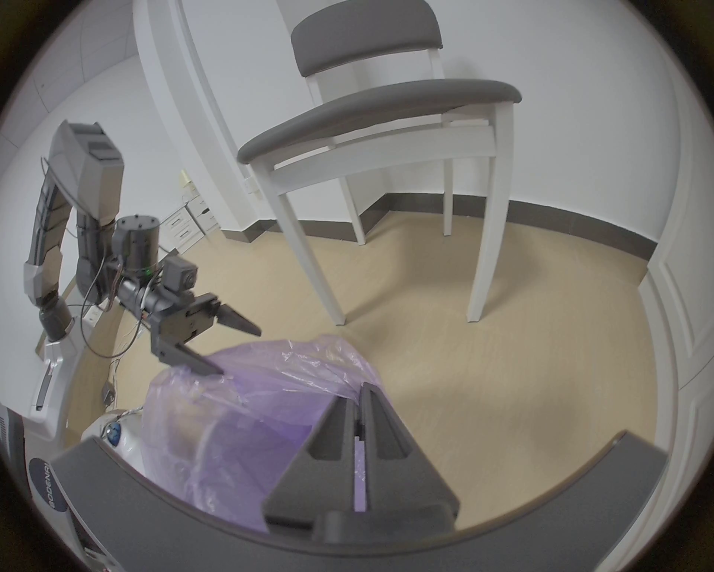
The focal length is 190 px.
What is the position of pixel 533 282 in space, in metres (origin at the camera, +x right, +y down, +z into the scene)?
(0.485, -0.010, 0.413)

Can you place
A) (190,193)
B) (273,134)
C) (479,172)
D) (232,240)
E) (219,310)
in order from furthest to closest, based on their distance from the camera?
(190,193), (232,240), (479,172), (219,310), (273,134)

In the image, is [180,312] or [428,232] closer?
[180,312]

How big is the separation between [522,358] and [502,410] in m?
0.119

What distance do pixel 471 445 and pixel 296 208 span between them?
101.3 cm

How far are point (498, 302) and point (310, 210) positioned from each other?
0.780 metres

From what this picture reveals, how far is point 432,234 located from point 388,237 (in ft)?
0.554

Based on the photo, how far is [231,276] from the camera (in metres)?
0.909

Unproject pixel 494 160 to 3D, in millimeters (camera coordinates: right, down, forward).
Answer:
(174, -159, 184)

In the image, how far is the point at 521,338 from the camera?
0.336 m

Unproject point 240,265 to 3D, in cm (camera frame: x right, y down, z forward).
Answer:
(-65.2, -11.6, 96.8)

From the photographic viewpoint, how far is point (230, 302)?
74.8cm

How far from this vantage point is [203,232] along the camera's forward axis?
186.7 cm

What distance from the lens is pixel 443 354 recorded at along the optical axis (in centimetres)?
37.6

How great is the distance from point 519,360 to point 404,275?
38.0cm

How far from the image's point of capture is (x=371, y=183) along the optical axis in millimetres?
739

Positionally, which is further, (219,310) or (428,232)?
(428,232)

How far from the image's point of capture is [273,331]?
559 millimetres

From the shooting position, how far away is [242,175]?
0.871 metres

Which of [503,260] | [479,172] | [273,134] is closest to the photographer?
[273,134]

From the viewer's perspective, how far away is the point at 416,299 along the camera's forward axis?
0.499 metres

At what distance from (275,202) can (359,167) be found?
14.9 centimetres

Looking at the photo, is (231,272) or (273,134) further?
(231,272)
